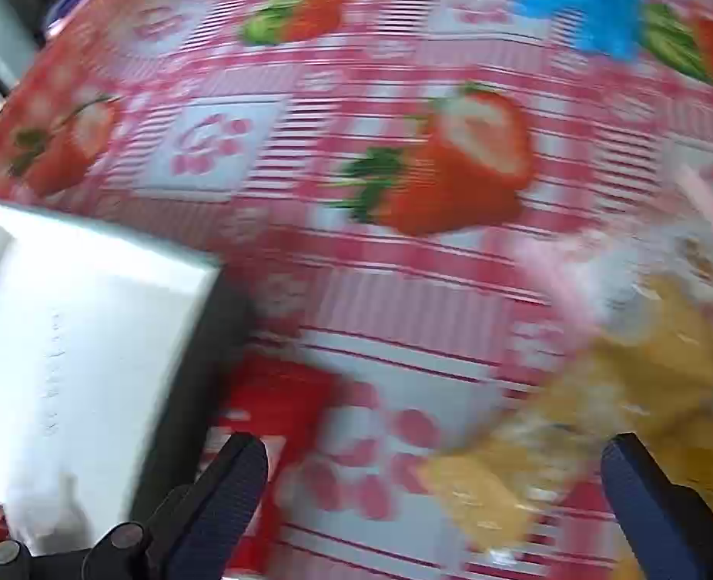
For this photo, is point (615, 286) or point (364, 28) closer to the camera?
point (615, 286)
For this photo, is point (498, 355) or point (276, 296) closer to the camera?
point (498, 355)
For this photo, is point (279, 3) or point (222, 494) closer to the camera?
point (222, 494)
Guess how far point (698, 82) is from the lens. In cm, please. No need to be exact.
roughly 18 cm
Determine the distance from point (498, 355) to point (279, 3). In cm, please. No need to be exact.
roughly 29 cm
